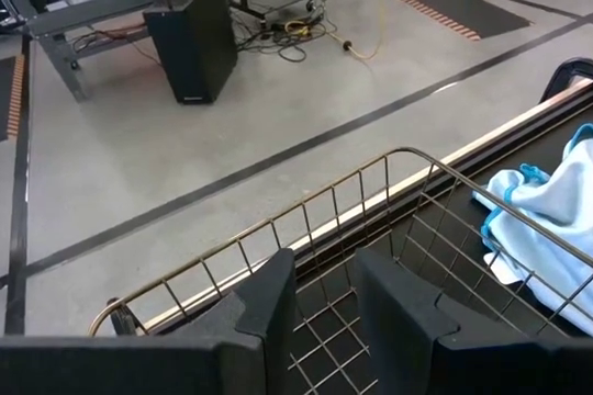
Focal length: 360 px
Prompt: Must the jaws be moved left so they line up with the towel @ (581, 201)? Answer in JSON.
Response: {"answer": false}

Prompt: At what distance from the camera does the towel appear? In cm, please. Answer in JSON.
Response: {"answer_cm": 32.2}

